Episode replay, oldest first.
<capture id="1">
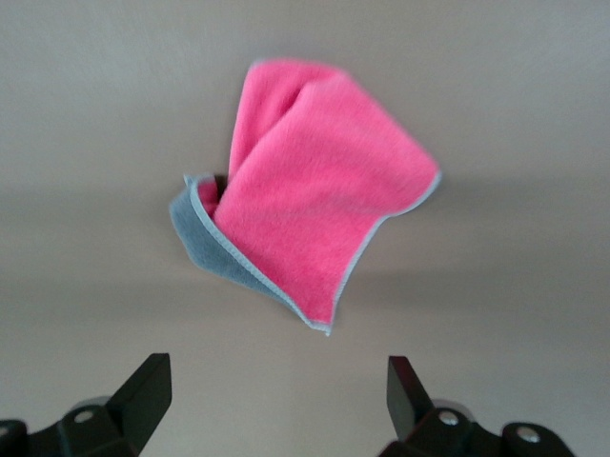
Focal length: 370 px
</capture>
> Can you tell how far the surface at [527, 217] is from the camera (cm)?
Roughly 29.8 centimeters from the viewpoint.
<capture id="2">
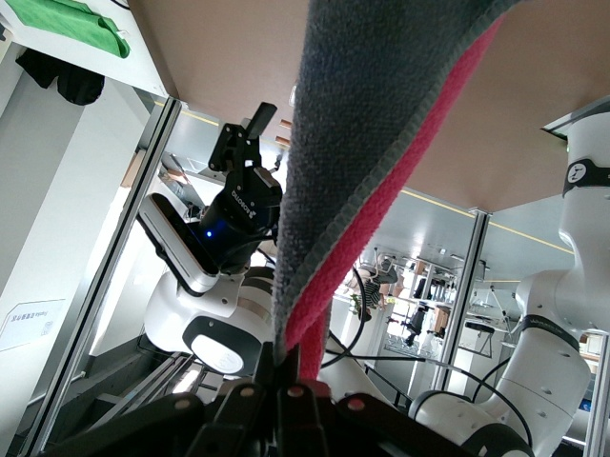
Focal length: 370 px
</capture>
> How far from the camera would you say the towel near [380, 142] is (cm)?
Maybe 13.5 centimeters.
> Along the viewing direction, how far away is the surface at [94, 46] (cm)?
I'd say 101.1 centimeters.
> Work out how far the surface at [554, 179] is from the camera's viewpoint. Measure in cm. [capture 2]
Somewhere near 97.3 centimeters.
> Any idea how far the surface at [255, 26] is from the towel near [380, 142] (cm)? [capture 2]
~73.7 centimeters
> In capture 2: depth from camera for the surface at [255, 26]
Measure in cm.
About 74.9 centimeters.
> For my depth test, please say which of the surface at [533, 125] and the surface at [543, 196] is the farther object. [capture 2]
Probably the surface at [543, 196].
